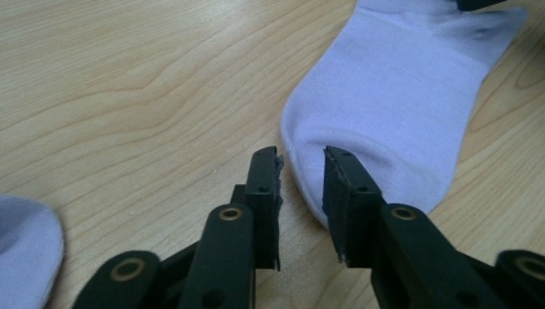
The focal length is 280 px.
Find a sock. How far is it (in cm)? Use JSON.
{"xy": [381, 101], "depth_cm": 13.4}
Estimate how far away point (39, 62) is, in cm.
14.2
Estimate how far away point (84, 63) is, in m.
0.14
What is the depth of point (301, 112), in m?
0.12
